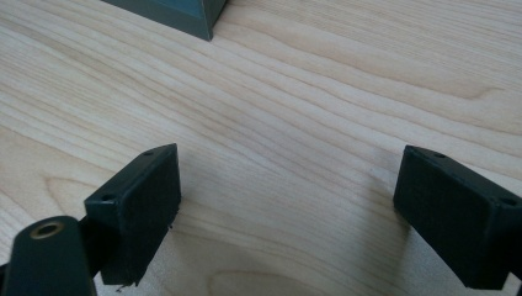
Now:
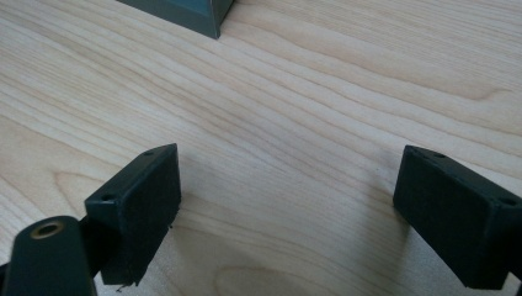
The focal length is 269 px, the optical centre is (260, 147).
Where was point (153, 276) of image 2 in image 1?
[146, 281]
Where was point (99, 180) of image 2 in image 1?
[91, 185]
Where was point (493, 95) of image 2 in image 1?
[485, 94]
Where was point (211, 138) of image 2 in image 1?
[204, 141]
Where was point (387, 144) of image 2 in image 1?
[380, 145]
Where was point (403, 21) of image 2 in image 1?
[396, 21]
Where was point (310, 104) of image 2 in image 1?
[304, 105]
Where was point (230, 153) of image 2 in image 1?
[224, 156]
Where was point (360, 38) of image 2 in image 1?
[353, 39]
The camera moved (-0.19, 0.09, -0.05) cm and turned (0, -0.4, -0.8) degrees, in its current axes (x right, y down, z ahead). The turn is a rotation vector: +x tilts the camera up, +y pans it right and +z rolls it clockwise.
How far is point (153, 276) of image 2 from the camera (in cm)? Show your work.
Same point in image 1: (146, 281)
Lens distortion: small
Without the rotation = (146, 281) rotated by (0, 0.4, 0.8) degrees = (146, 279)
Parallax in x = 146 - 153 = -7 px, too small to triangulate
Estimated depth: about 9.0 cm
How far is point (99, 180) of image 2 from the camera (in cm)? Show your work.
Same point in image 1: (91, 185)
Lens distortion: small
Without the rotation = (91, 185) rotated by (0, 0.4, 0.8) degrees = (93, 182)
Parallax in x = 93 - 99 = -6 px, too small to triangulate
Estimated depth: about 10.6 cm
